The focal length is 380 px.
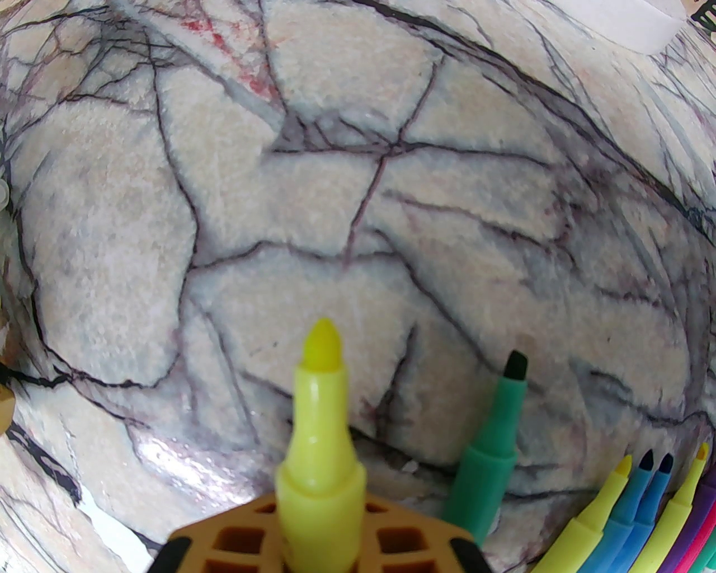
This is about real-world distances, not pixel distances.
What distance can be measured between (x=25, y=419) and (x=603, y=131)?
0.249 m

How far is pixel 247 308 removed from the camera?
0.102 meters

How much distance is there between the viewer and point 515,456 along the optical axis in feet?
0.264

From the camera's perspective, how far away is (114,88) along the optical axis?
0.383 ft

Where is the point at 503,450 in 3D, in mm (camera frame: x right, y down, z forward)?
(46, 40, 80)

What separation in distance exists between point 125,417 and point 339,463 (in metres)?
0.080

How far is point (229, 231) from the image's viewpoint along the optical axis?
0.342 ft

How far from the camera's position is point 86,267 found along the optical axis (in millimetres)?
110

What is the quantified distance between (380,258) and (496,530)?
9.1cm

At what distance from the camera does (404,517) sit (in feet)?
0.224

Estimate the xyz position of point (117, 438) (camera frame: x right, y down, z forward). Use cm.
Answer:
(-6.8, 4.9, 10.3)

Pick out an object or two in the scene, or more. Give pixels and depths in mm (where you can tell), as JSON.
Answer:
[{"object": "yellow marker", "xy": [321, 403]}, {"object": "green marker", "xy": [492, 442], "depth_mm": 81}]

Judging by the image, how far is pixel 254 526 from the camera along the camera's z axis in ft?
0.215

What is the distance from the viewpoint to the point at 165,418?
0.102 meters

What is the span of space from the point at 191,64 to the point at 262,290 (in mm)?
90

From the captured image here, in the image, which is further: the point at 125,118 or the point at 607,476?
the point at 125,118
